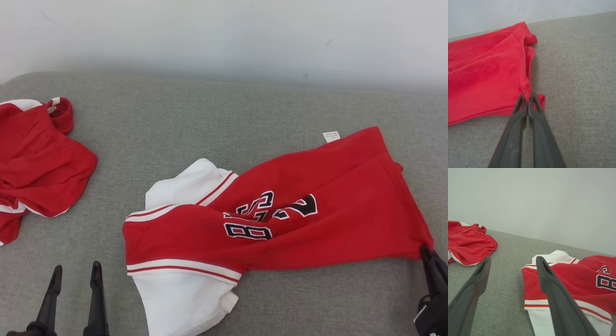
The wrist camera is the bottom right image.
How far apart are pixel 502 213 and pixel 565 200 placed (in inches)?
12.12

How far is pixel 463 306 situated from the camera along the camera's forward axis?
0.191 ft

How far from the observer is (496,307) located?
18.0 centimetres

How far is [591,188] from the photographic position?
54.3cm

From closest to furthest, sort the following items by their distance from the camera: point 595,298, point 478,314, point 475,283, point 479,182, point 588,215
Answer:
point 475,283
point 478,314
point 595,298
point 479,182
point 588,215

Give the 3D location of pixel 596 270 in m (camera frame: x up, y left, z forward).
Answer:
(-0.040, -0.140, 0.278)

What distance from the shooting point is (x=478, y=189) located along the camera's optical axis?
509 millimetres

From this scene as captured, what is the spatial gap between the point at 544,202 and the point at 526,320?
51.8 centimetres

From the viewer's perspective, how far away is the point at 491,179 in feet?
1.625

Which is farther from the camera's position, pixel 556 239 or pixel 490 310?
pixel 556 239

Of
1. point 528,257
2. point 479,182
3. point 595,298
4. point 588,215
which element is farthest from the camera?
point 588,215

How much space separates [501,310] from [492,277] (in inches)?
2.74

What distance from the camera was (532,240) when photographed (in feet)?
1.412

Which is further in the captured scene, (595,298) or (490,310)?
(595,298)

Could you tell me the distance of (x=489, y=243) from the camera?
28.8 centimetres

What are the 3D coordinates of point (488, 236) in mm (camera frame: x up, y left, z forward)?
(43, 120, 298)

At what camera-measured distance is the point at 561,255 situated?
292mm

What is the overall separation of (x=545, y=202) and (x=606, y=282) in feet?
1.465

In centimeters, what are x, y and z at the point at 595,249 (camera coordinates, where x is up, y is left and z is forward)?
(1.4, -34.3, 68.2)

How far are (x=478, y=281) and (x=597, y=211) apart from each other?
658mm

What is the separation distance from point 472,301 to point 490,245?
0.228 metres

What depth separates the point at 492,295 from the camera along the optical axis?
7.62 inches

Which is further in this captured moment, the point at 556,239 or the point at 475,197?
the point at 556,239
